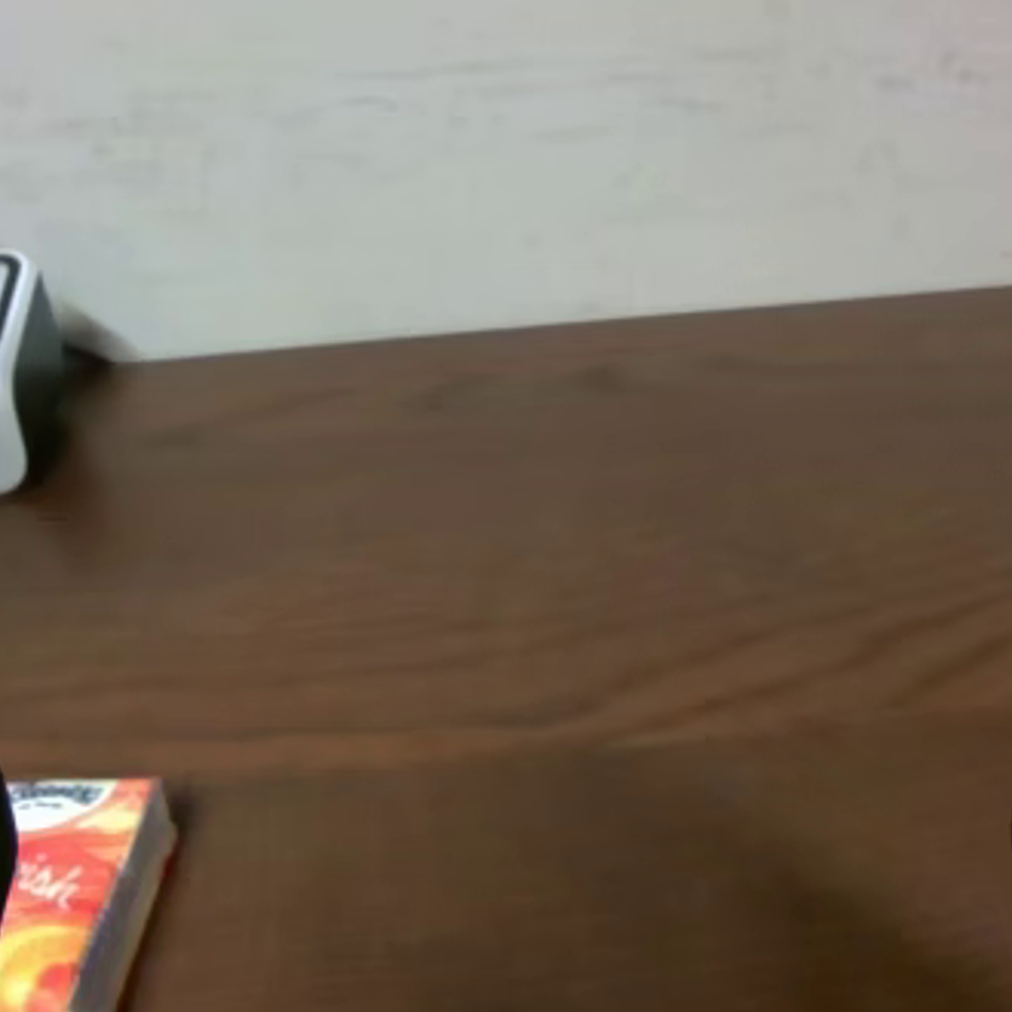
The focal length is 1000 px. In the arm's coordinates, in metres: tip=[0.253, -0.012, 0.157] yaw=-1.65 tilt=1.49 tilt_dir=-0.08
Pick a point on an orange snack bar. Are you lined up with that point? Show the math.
Orange snack bar: pixel (96, 826)
Going straight down, the gripper lands: below the picture
Offset right in the picture ≈ -0.120 m
Offset up in the picture ≈ 0.120 m
Picture right, in the arm's axes = (cos(yaw), sin(yaw)) = (cos(-1.65), sin(-1.65)) = (-0.079, -0.997)
Picture up, in the arm's axes = (-sin(yaw), cos(yaw)) = (0.997, -0.079)
Move = offset right · picture right + offset up · picture up = -0.120 · (-0.079, -0.997) + 0.120 · (0.997, -0.079) = (0.129, 0.110) m
Target = tip + move = (0.253, -0.012) + (0.129, 0.110) = (0.382, 0.098) m
Distance to move = √(0.129² + 0.110²) = 0.170 m
Lined up (within 0.02 m)? 0.170 ≥ 0.02, so no
